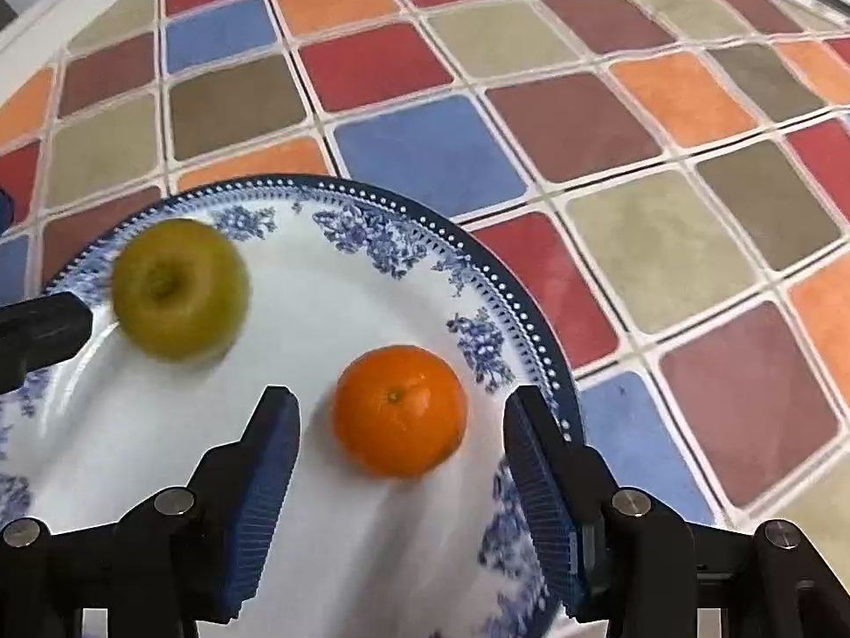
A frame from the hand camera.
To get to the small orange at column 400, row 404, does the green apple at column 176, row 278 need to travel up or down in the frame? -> Down
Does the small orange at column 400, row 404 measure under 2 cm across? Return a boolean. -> False
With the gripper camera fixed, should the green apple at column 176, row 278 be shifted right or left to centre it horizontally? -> Right
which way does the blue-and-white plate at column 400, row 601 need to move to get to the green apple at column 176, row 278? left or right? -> Left
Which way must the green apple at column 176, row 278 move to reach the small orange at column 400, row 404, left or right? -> Right
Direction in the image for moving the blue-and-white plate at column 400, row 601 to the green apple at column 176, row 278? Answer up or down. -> Up
